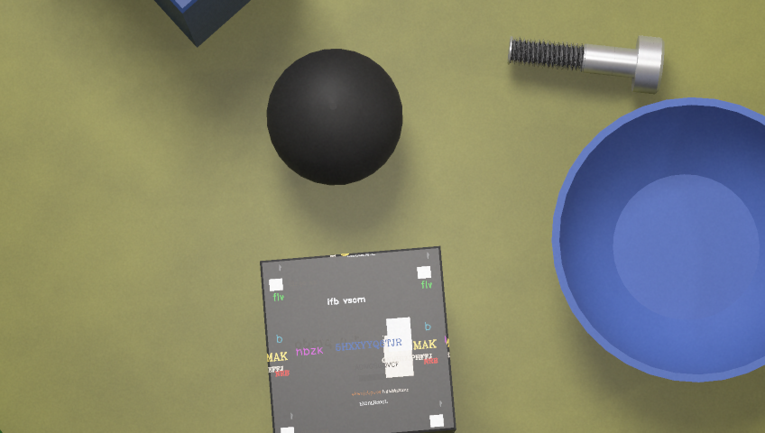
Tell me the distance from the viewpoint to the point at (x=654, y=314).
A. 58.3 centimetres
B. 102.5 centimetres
B

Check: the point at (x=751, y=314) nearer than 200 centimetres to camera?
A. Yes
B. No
A

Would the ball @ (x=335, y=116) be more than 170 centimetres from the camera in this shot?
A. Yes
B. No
B

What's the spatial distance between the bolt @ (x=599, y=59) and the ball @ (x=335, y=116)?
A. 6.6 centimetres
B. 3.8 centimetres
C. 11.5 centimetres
C

